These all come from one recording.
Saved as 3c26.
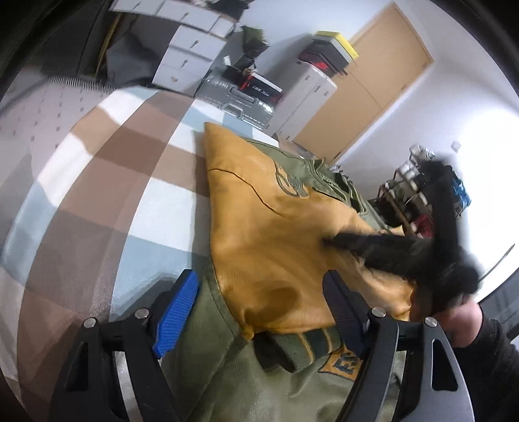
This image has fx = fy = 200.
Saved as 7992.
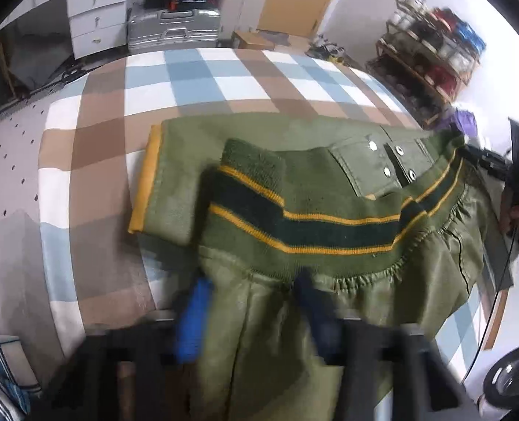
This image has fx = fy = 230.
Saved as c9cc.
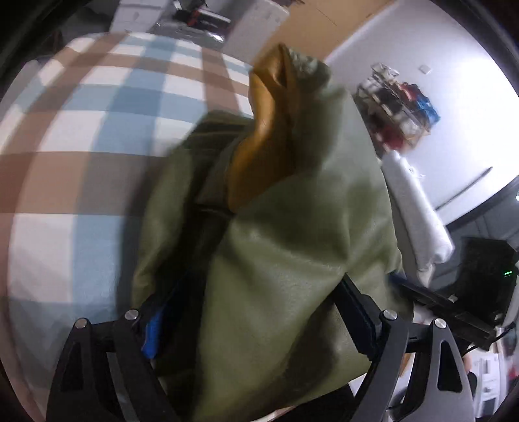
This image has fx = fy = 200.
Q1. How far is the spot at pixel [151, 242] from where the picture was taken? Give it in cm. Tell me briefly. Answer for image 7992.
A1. Around 13.5cm.

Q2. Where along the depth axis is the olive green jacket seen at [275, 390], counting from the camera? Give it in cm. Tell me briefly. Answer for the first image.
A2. Approximately 8.2cm.

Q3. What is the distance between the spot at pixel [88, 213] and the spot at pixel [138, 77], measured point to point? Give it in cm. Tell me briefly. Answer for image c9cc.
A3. Straight line: 20.9cm.

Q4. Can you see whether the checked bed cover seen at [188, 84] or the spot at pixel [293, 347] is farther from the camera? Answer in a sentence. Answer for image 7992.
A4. That's the checked bed cover seen at [188, 84].

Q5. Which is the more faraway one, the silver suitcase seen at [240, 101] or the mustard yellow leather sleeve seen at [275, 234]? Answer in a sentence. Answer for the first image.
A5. I think the silver suitcase.

